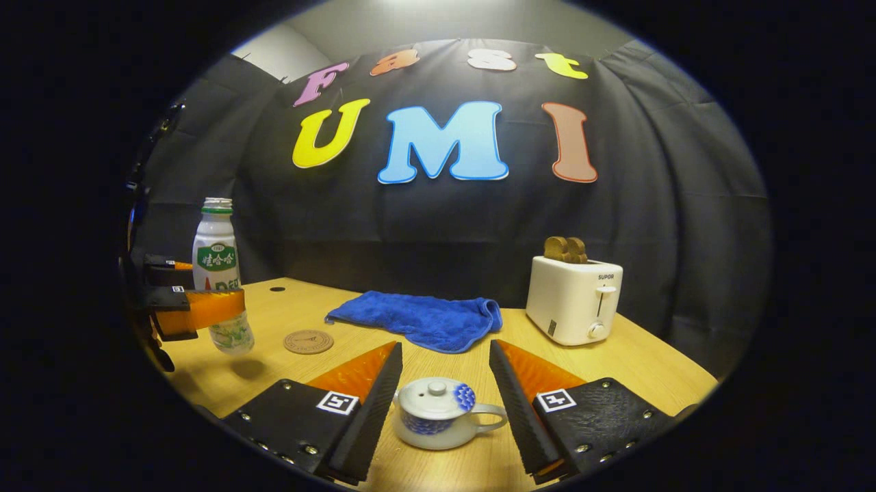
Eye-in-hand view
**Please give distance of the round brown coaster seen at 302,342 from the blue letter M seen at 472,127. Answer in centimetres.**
72.8 cm.

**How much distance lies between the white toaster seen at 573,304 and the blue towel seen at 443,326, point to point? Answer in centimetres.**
24.5 cm.

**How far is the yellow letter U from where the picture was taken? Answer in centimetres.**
60.5 cm.

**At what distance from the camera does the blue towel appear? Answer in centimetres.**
40.1 cm.

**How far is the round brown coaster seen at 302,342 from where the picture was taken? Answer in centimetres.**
30.2 cm.

